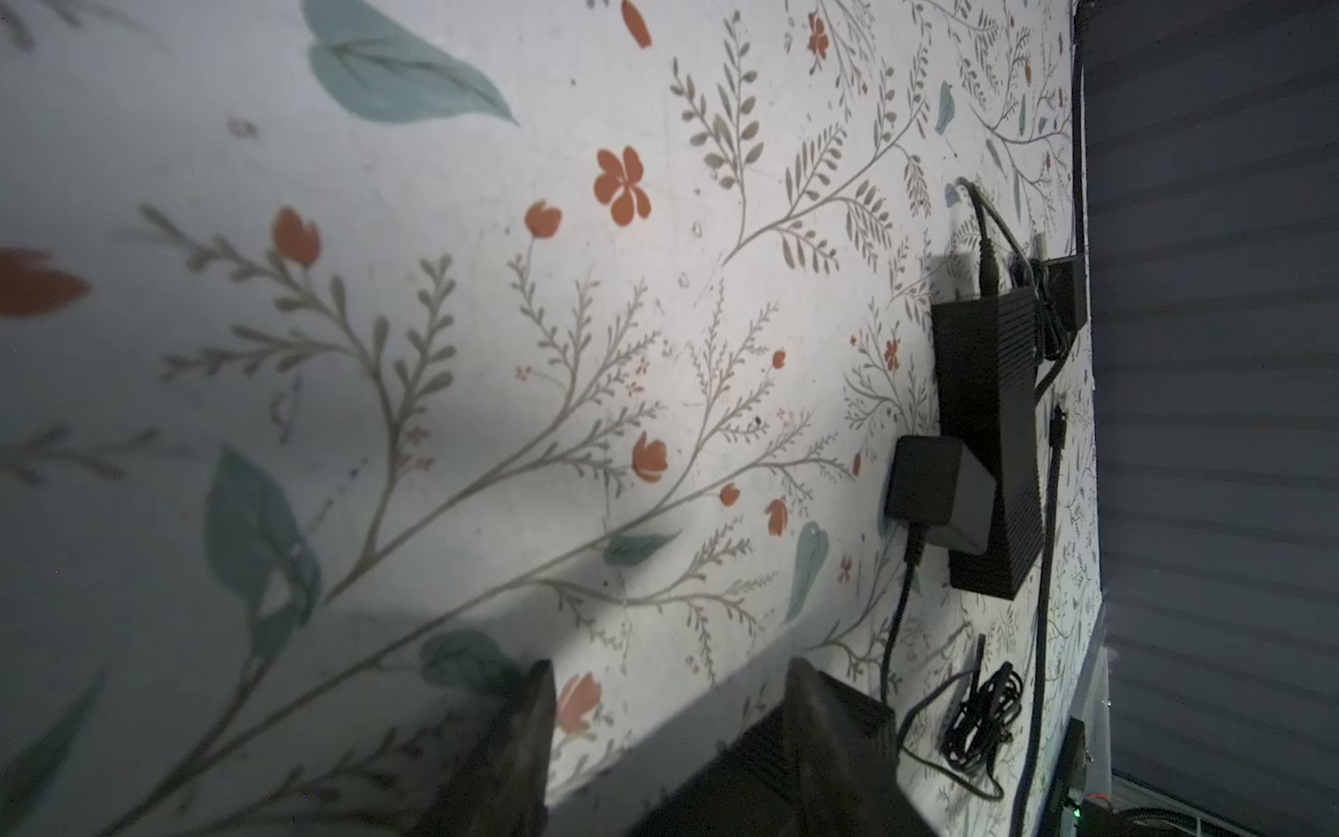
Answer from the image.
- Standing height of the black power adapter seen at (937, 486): 2.5 centimetres
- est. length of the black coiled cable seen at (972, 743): 6.0 centimetres
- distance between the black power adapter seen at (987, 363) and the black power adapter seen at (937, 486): 7.0 centimetres
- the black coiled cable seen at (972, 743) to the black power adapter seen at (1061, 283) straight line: 29.2 centimetres
